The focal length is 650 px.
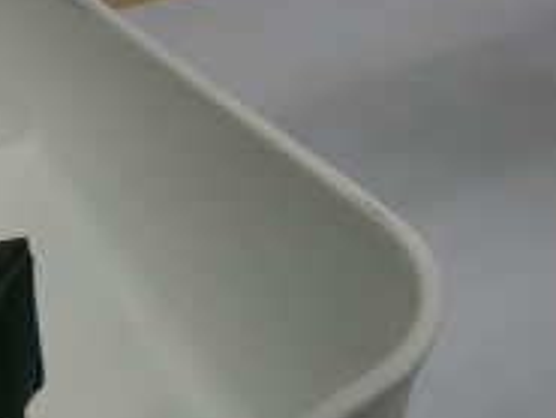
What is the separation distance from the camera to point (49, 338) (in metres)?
0.204

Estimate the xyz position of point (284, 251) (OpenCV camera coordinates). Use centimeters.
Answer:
(0.1, 0.8, 12.5)

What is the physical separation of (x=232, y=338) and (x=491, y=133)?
18.1cm

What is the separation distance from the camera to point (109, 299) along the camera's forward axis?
21.7 centimetres

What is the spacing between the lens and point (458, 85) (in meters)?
0.334

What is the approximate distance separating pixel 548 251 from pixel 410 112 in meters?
0.106

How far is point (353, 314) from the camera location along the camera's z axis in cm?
11.2

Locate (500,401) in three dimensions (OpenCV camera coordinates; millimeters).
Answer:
(64, 55, 183)

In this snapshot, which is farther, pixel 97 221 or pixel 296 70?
pixel 296 70

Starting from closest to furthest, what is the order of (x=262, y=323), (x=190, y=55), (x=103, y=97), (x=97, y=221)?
1. (x=262, y=323)
2. (x=103, y=97)
3. (x=97, y=221)
4. (x=190, y=55)

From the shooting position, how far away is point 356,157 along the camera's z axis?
28.4 cm

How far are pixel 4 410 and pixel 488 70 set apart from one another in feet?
1.041

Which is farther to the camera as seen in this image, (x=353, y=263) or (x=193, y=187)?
(x=193, y=187)

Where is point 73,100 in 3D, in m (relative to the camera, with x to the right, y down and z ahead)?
(-0.067, -0.035, 0.215)

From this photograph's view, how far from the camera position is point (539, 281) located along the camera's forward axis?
0.221m

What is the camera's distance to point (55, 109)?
241 mm

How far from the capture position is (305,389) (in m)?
0.139

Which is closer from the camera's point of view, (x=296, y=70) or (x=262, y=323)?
(x=262, y=323)

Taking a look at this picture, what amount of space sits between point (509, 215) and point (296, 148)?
16.3 centimetres

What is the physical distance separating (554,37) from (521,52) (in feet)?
0.100

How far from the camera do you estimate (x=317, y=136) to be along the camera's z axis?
0.981ft

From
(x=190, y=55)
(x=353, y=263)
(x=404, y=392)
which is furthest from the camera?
(x=190, y=55)

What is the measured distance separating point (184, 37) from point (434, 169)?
0.615 feet
